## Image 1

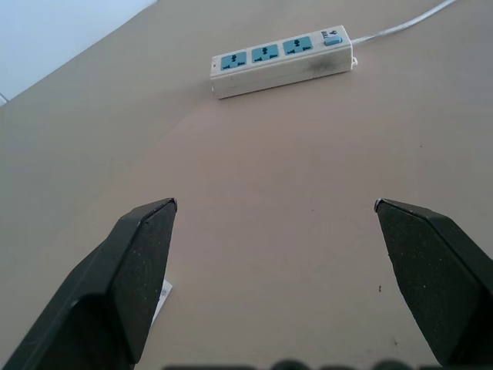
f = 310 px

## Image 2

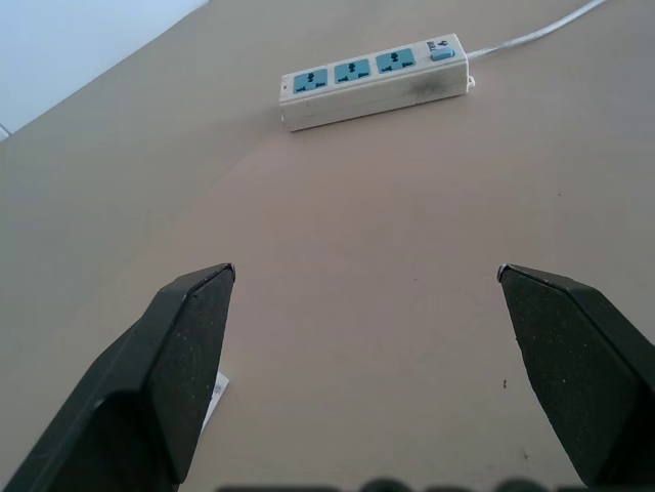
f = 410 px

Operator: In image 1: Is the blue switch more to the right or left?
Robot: right
